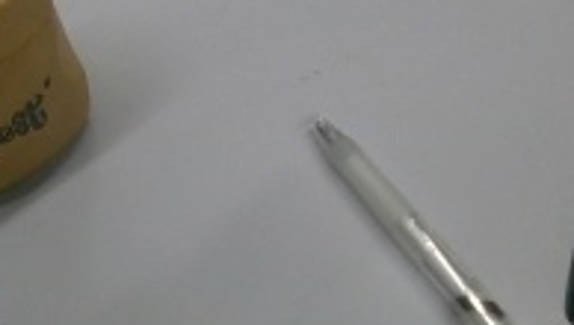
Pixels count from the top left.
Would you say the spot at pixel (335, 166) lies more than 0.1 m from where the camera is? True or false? true
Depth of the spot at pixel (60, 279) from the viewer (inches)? 8 in
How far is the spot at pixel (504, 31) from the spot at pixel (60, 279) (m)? 0.21 m
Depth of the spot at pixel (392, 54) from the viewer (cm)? 28 cm
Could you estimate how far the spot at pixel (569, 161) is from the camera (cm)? 25 cm
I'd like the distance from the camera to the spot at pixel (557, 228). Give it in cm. 23 cm
